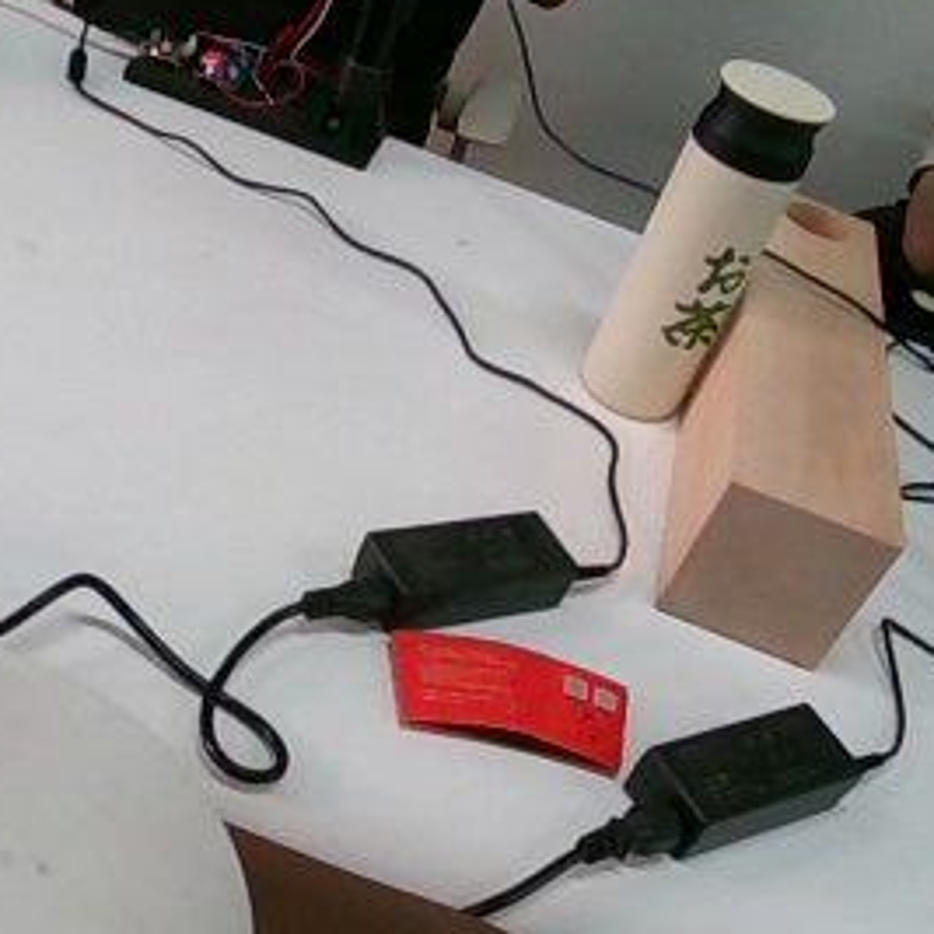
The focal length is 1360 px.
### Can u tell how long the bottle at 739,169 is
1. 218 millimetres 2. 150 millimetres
1

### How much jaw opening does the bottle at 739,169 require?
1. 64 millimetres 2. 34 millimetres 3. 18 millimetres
1

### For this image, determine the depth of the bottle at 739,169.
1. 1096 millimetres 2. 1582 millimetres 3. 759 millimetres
3

